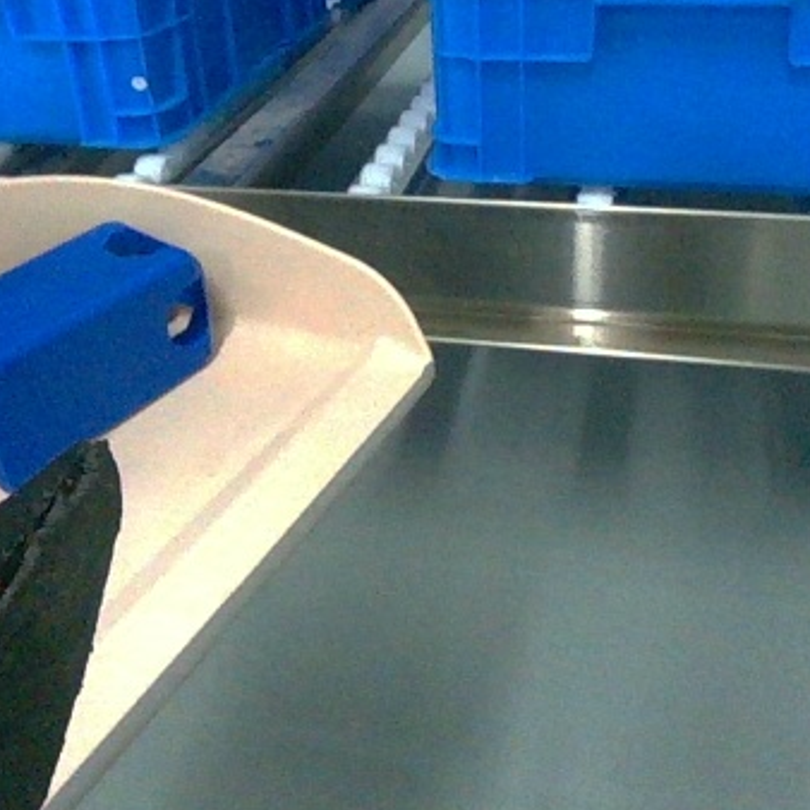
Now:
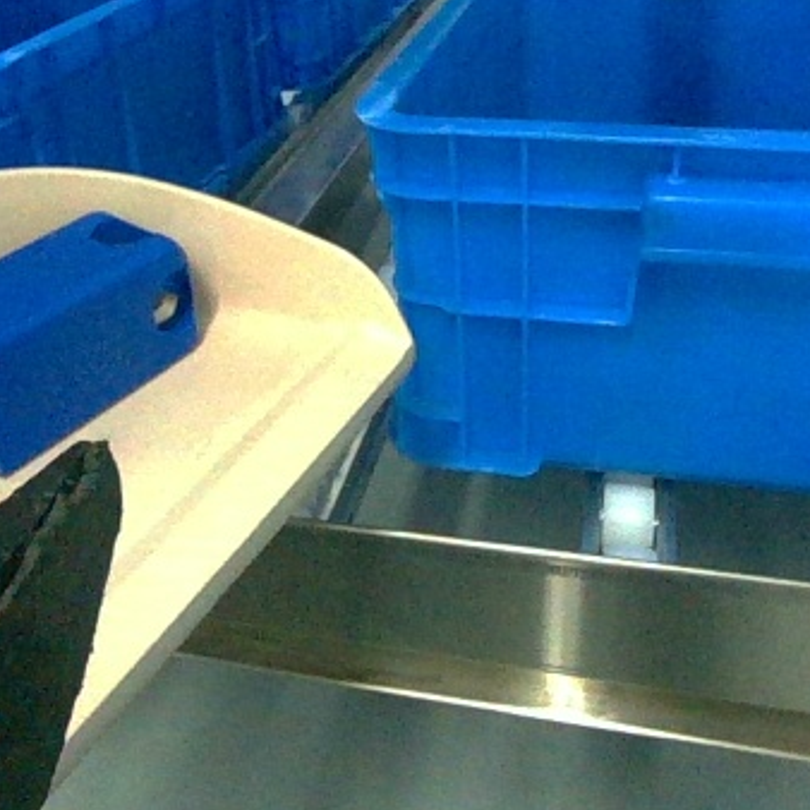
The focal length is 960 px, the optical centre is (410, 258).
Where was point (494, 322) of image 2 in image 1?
[501, 66]
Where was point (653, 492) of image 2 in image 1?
[612, 197]
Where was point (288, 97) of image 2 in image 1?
[330, 3]
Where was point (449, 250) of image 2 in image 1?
[470, 14]
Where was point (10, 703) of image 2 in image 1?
on the gripper
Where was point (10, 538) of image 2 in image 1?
on the gripper
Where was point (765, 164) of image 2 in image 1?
out of view
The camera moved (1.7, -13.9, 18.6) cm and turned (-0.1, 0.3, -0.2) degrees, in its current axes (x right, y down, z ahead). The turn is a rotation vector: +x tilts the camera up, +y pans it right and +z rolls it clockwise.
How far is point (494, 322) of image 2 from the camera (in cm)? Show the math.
In image 1: (501, 66)
Lens distortion: small
Corrected for the turn = (501, 66) rotated by (0.1, -0.3, 0.2) degrees = (497, 65)
Parallax in y = 65 - 322 = -257 px
Pixels from centre = 65 - 258 = -193 px
Depth = (focal length · move down - pixels from centre · move ahead) / parallax = (960 · (-13.9) - (-193) · 18.6) / (-257) = (-13344 - (-3589.8)) / (-257) = -9754.2 / (-257) = 38.0 cm
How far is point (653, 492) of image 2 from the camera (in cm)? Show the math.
In image 1: (612, 197)
Lens distortion: small
Corrected for the turn = (612, 197) rotated by (0.1, -0.3, 0.2) degrees = (607, 196)
Parallax in y = 196 - 492 = -296 px
Pixels from centre = 196 - 258 = -62 px
Depth = (focal length · move down - pixels from centre · move ahead) / parallax = (960 · (-13.9) - (-62) · 18.6) / (-296) = (-13344 - (-1153.2)) / (-296) = -12190.8 / (-296) = 41.2 cm
